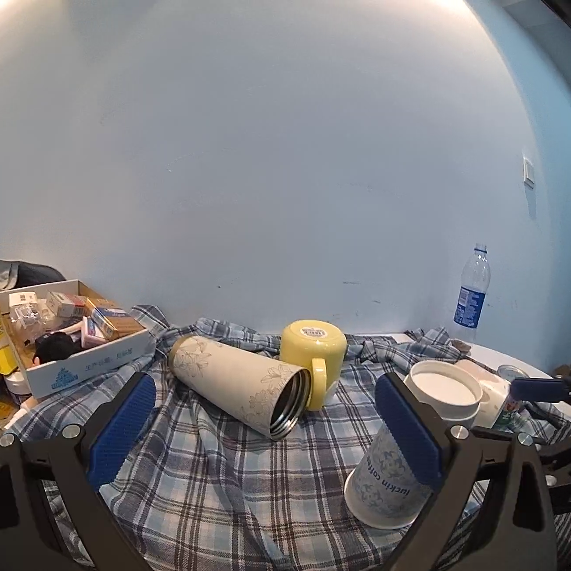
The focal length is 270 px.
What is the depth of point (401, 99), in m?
0.420
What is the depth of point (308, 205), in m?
0.475
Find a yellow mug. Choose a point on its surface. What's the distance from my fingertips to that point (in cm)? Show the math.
Where the fingertips would meet: at (265, 367), depth ≈ 13.1 cm
Yellow mug: at (315, 345), depth ≈ 31.1 cm
Ahead = object depth - fingertip depth = 31.1 - 13.1 = 18.0 cm
Right of the fingertips ≈ 5.9 cm
Down from the fingertips ≈ 2.3 cm
Distance = sqrt(ahead^2 + right^2 + down^2) = sqrt(18.0^2 + 5.9^2 + 2.3^2) = 19.1 cm
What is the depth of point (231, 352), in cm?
30.4
